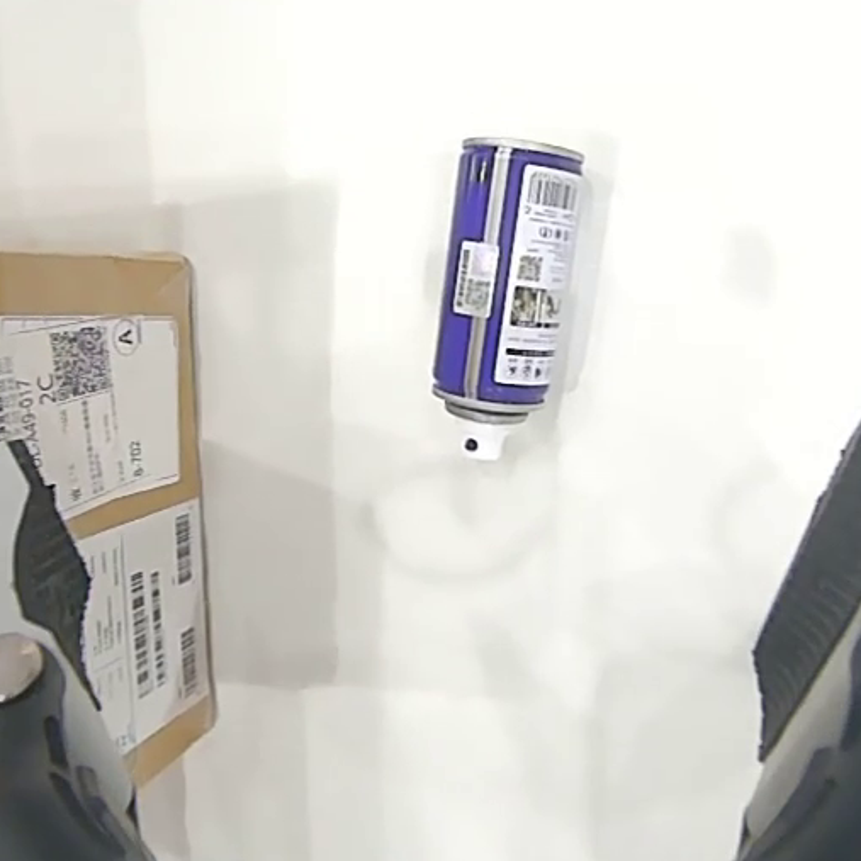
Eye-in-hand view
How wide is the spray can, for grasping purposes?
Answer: Approx. 4.3 cm
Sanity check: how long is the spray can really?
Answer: Approx. 11.8 cm
